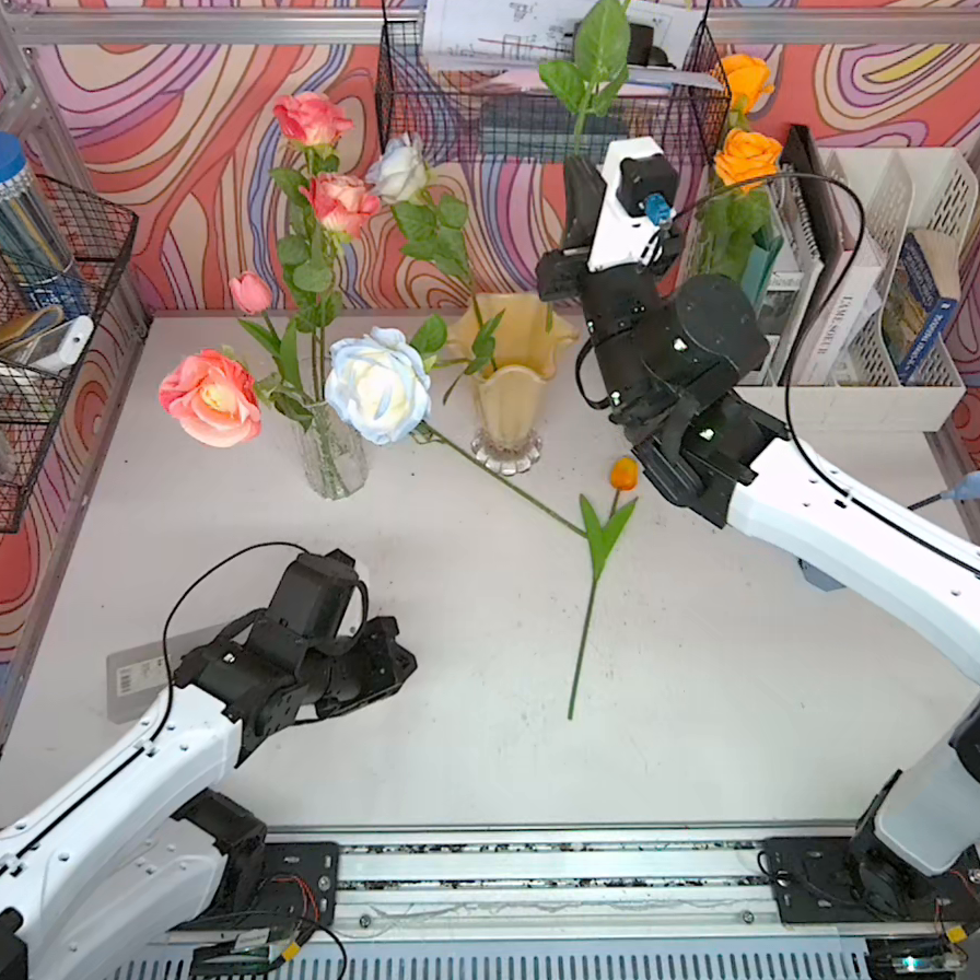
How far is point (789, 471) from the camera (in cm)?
52.3
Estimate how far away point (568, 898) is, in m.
0.743
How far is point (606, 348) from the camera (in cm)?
56.7
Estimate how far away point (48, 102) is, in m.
0.973
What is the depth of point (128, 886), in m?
0.563
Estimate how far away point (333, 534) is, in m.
1.002
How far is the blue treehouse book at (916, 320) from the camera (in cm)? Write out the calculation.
Endpoints: (898, 380), (934, 261)
Physical size ≈ 16.0 cm
Size in pixels = √((934 - 898)² + (380 - 261)²) = 124 px
Focal length ≈ 800 px
Depth = focal length · physical size / size in pixels = 800 · 16.0 / 124 = 103.2 cm
